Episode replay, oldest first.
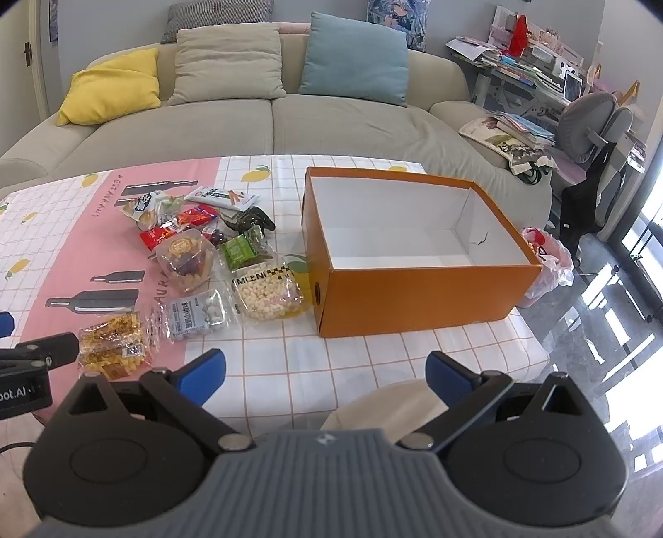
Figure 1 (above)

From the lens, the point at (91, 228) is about forty-six centimetres away.
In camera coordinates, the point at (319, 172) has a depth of forty-two centimetres.
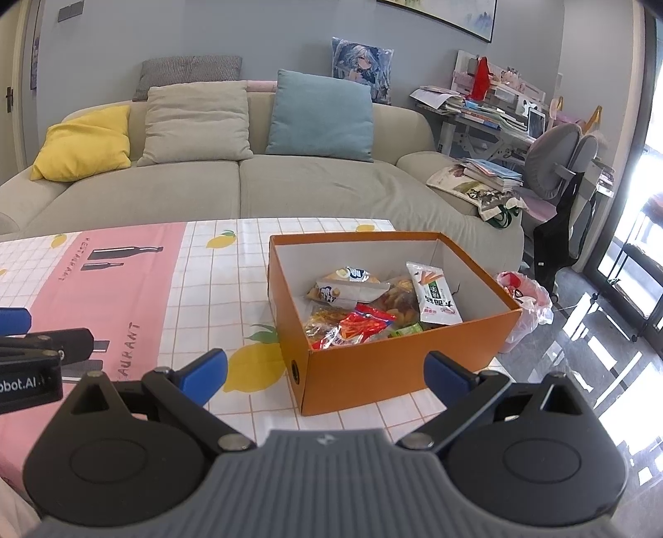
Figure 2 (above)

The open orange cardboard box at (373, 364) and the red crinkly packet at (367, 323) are nine centimetres apart.
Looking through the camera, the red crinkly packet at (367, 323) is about thirty-nine centimetres away.
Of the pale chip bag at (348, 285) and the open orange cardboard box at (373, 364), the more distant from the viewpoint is the pale chip bag.
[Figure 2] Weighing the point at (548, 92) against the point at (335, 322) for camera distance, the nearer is the point at (335, 322).
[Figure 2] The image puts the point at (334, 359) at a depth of twenty-eight centimetres.
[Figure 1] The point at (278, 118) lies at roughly eighty-eight centimetres from the camera.
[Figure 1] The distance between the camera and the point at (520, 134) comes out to eighty-nine centimetres.
